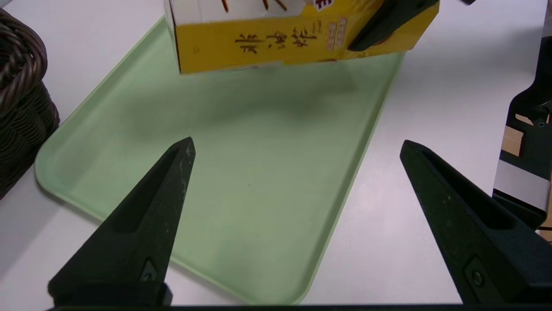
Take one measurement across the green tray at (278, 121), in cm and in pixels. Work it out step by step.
Physical size ≈ 27.1 cm
Opposite edges: (98, 85), (349, 187)
Size in pixels = √((349 - 98)² + (187 - 85)²) = 271 px
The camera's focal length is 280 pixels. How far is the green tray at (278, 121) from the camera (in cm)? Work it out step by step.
Distance from the camera = focal length × physical size / size in pixels = 280 × 27.1 / 271 = 28.0 cm
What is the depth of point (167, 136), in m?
0.27
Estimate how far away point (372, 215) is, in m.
0.27
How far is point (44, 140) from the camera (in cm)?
24.7
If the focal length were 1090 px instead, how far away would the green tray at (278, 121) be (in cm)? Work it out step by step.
Distance from the camera = focal length × physical size / size in pixels = 1090 × 27.1 / 271 = 109.0 cm
